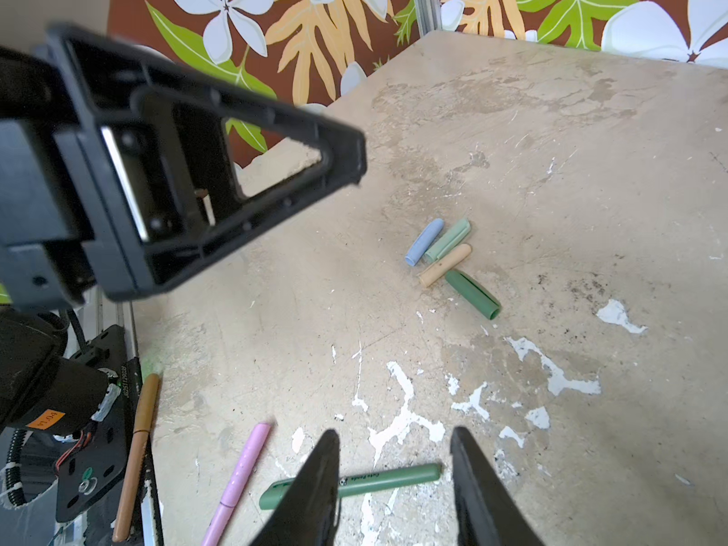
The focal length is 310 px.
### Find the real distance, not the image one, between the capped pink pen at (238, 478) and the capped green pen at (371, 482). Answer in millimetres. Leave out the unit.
112

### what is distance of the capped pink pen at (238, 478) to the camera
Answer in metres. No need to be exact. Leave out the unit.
0.26

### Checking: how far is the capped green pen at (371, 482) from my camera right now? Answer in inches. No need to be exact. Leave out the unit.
9

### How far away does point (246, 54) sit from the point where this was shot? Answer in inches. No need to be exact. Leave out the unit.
21

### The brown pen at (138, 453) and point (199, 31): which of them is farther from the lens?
point (199, 31)

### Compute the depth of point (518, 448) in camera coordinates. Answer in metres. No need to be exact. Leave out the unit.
0.20

